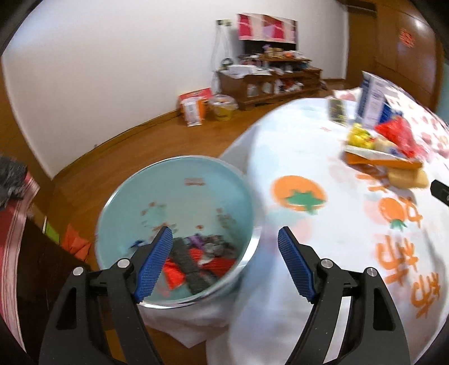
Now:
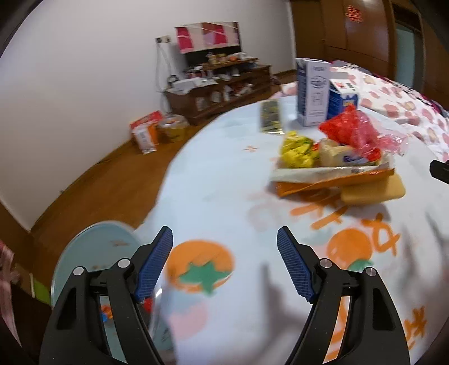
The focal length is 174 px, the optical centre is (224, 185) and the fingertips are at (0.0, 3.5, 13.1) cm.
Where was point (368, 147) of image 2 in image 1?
[408, 147]
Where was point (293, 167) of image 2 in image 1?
[358, 146]
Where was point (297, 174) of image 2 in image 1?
[361, 151]
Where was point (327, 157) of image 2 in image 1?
[380, 146]
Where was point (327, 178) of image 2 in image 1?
[381, 159]
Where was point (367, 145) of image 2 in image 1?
[407, 146]
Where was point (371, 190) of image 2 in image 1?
[407, 175]
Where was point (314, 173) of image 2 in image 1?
[373, 153]
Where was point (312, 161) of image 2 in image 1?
[370, 147]
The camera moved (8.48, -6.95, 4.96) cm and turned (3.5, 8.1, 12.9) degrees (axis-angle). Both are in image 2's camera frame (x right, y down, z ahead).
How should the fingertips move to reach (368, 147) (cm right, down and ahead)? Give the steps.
Match in image 1: (408, 147)
Lens distortion: too large to triangulate
Estimated depth ≈ 14.6 cm
Right of the camera ≈ 16.8 cm
Down from the camera ≈ -4.4 cm
From the fingertips = (right, down, depth) - fingertips = (16.8, -4.4, 14.6) - (0.0, 3.5, 13.1) = (16.8, -7.9, 1.5) cm
If I closed now, would that point be between the fingertips? no
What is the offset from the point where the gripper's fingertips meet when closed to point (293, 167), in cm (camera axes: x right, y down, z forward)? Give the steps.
Match in image 1: (358, 146)
Lens distortion: too large to triangulate
Estimated depth ≈ 20.2 cm
Right of the camera ≈ 8.5 cm
Down from the camera ≈ -2.1 cm
From the fingertips = (right, down, depth) - fingertips = (8.5, -2.1, 20.2) - (0.0, 3.5, 13.1) = (8.5, -5.6, 7.1) cm
If I closed now, would that point be between the fingertips? no
